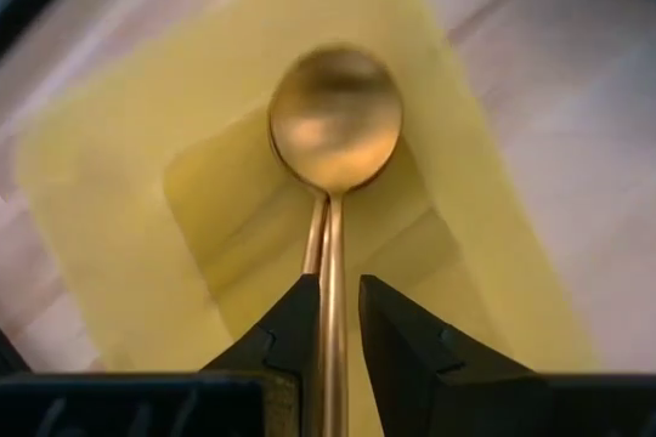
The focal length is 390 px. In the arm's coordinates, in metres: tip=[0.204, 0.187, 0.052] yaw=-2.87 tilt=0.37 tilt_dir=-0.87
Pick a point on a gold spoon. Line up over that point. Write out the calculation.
Gold spoon: at (334, 121)
Going straight down, the gripper lands at: (350, 264)
Error right in the picture: about -0.004 m
Error up in the picture: about 0.054 m
Picture right, in the arm's axes = (cos(yaw), sin(yaw)) = (cos(-2.87), sin(-2.87)) = (-0.963, -0.268)
Picture up, in the arm's axes = (-sin(yaw), cos(yaw)) = (0.268, -0.963)
Move = error right * picture right + error up * picture up = -0.004 * (-0.963, -0.268) + 0.054 * (0.268, -0.963) = (0.018, -0.051) m
New position = tip + move = (0.204, 0.187) + (0.018, -0.051) = (0.222, 0.136) m
Distance to move = sqrt(0.018^2 + (-0.051)^2) = 0.054 m
Already lined up (within 0.02 m)? 0.054 >= 0.02, so no
